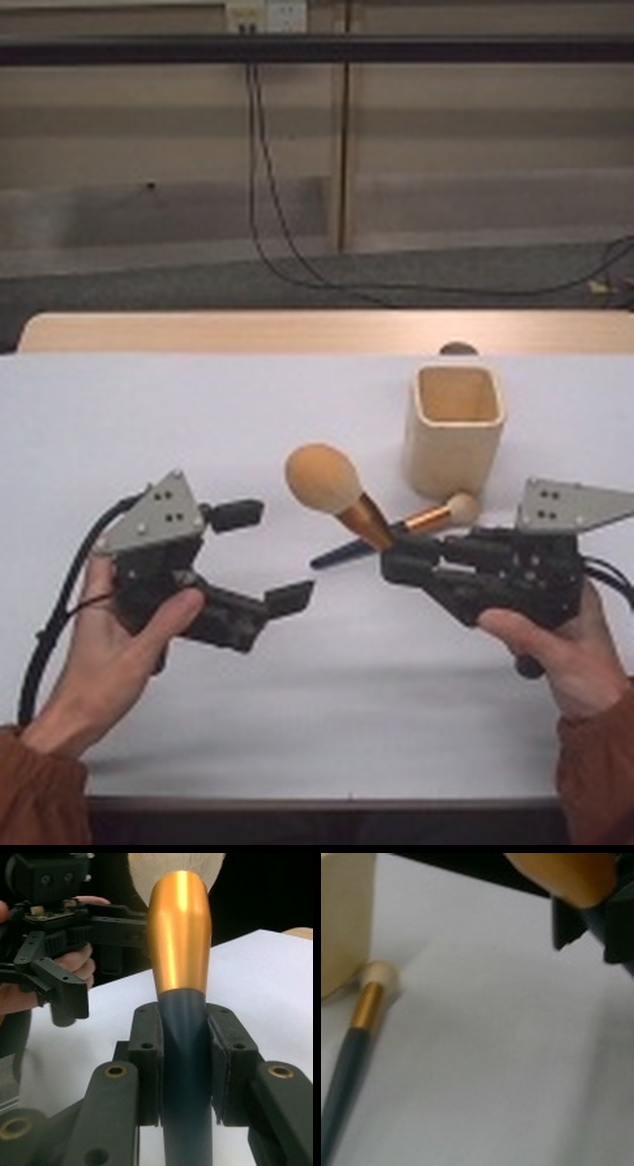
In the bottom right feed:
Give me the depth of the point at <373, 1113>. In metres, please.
About 0.243 m.

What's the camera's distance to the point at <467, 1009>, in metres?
0.339 m from the camera.

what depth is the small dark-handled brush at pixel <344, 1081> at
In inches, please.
Looks like 9.5 in.

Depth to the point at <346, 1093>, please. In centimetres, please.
Roughly 23.8 cm.

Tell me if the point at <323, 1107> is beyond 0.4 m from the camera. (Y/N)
N

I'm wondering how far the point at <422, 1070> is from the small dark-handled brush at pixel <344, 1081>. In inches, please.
I get 2.1 in.

